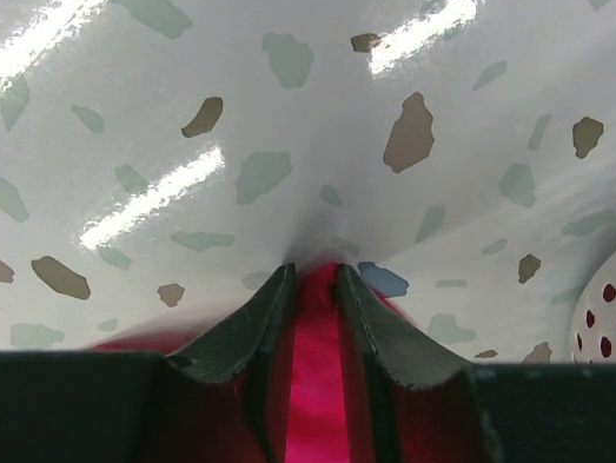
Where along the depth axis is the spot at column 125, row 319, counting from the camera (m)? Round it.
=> Looks like 0.16 meters.
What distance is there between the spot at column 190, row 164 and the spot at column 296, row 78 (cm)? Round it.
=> Around 4 centimeters.
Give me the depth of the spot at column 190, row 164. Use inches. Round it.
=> The depth is 5 inches.
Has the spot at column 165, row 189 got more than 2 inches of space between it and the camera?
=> yes
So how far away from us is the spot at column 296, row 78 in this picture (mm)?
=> Maybe 112 millimeters.
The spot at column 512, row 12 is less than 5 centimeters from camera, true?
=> no
